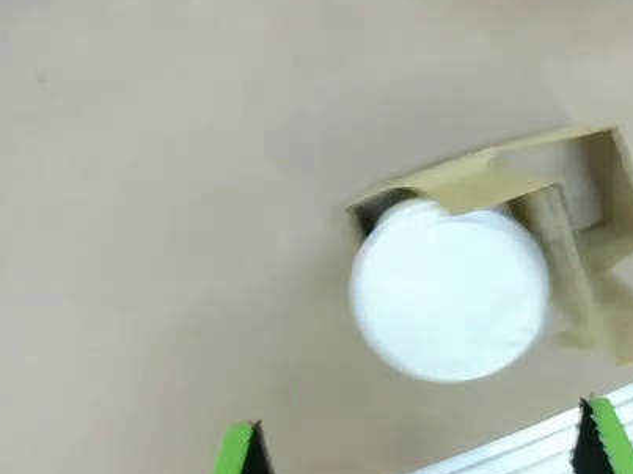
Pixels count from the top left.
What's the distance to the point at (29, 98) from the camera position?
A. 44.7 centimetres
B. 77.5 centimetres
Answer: A
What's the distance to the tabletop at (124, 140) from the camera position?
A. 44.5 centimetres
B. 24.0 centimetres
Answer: A
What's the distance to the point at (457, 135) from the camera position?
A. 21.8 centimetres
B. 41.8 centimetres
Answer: B
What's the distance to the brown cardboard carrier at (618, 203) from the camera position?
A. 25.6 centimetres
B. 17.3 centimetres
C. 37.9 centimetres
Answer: C
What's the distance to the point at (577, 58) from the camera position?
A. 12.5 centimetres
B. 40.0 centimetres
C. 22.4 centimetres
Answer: B
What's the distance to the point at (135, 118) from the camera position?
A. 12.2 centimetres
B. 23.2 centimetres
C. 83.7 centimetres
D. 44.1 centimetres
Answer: D
